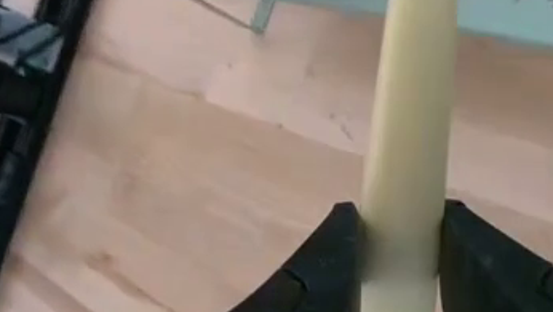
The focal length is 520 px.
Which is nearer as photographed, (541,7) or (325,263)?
(325,263)

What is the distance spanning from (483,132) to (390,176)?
28.8cm

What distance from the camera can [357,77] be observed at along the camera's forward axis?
16.43 inches

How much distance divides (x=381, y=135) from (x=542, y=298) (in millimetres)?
42

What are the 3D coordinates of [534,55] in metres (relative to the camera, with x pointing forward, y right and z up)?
(0.340, 0.181, 0.071)

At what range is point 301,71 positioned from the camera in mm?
448

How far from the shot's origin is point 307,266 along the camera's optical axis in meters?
0.076

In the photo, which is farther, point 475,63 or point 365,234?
point 475,63

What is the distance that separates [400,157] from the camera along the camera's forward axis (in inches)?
3.72

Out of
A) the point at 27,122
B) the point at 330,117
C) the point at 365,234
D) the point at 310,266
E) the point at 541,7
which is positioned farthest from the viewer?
the point at 27,122

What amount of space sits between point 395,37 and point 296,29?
14.90 inches

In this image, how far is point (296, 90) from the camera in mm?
448

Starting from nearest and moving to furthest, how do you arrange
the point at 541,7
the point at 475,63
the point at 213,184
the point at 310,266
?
the point at 310,266 < the point at 541,7 < the point at 475,63 < the point at 213,184

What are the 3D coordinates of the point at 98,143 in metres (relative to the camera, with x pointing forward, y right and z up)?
(0.581, -0.187, 0.014)

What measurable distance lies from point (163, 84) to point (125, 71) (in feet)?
0.200

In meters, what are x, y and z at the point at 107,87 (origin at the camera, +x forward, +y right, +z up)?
(0.585, -0.180, 0.075)

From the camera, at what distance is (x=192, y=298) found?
48.3 centimetres

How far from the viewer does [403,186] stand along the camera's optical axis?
96 millimetres

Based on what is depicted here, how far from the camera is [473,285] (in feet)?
0.244

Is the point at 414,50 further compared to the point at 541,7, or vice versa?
the point at 541,7

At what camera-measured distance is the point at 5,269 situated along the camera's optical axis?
0.642 metres

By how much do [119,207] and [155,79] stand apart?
0.443 feet

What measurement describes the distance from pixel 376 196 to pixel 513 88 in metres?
0.294
